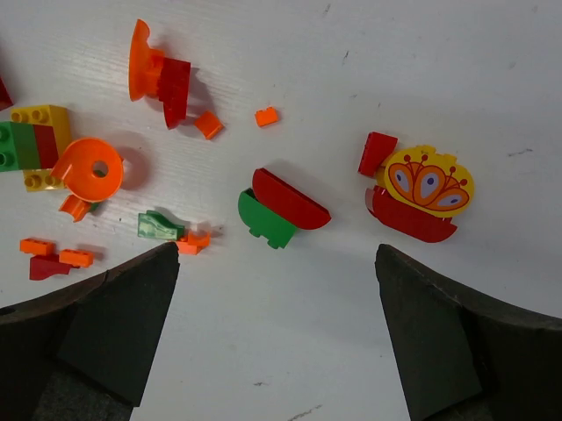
Pushing the green brick located at (18,146) from its left side in the image, would it travel toward the edge or the middle of the photo? Answer in JSON.

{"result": "the middle"}

Would pulling the green brick located at (18,146) to the left bring it closer to the centre of the photo? Answer in JSON.

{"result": "no"}

Would pushing the yellow brick located at (54,116) toward the gripper mean moving it rightward in the camera's view? Answer in JSON.

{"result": "yes"}

Which image half, right or left, should the arm drop a lid in so it is on the other side from the yellow brick located at (54,116)? Answer in JSON.

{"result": "right"}

